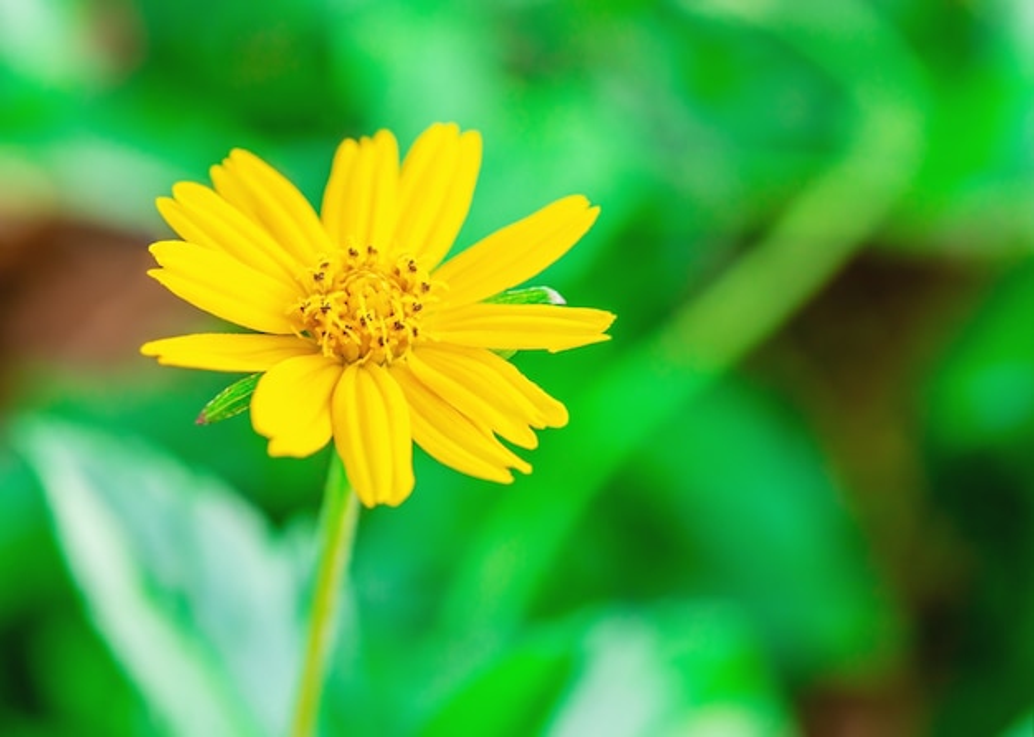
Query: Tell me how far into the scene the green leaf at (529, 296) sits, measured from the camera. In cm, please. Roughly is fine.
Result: Approx. 10 cm.
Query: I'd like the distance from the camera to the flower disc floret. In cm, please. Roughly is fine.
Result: Approx. 10 cm.
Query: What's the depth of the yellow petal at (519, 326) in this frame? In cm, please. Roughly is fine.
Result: Approx. 10 cm.
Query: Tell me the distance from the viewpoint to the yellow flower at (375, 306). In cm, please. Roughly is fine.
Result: Approx. 10 cm.
